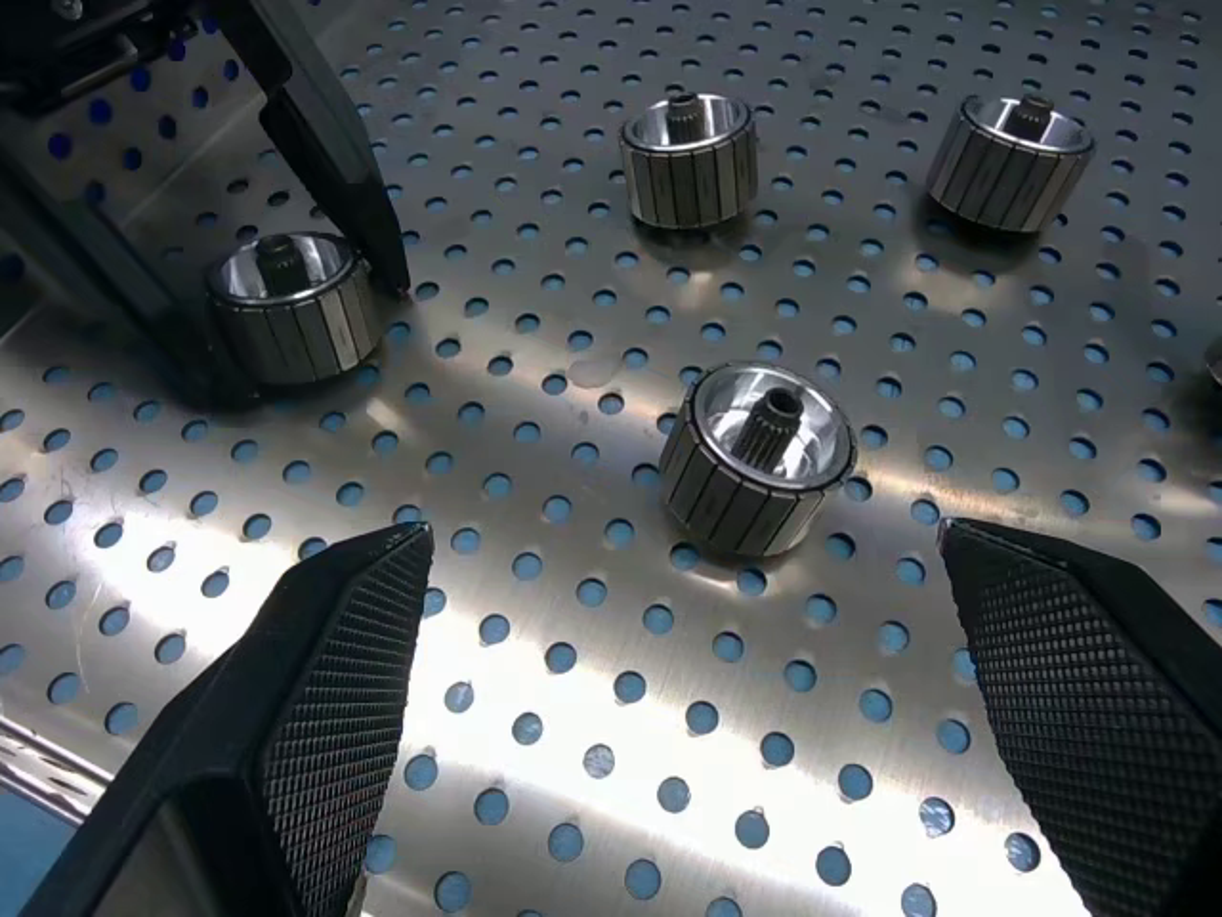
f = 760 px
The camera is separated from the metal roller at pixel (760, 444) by 0.16 meters.
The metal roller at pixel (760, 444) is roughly 0.03 meters across.
